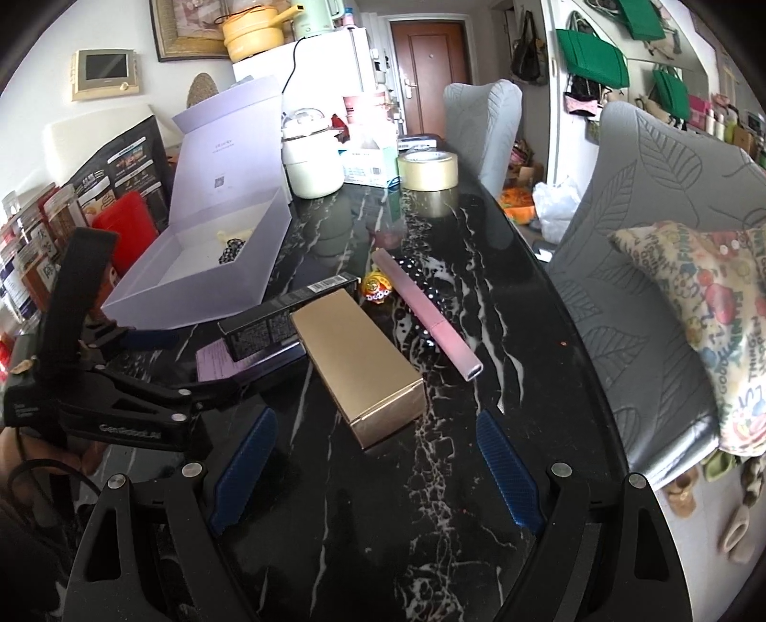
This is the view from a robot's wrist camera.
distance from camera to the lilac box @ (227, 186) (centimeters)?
39.3 centimeters
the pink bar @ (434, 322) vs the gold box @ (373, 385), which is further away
the pink bar
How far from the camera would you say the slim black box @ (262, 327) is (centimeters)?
19.4 centimeters
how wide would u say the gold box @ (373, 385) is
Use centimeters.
4.4 centimeters
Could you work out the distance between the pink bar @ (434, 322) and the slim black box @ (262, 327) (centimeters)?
11.8 centimeters
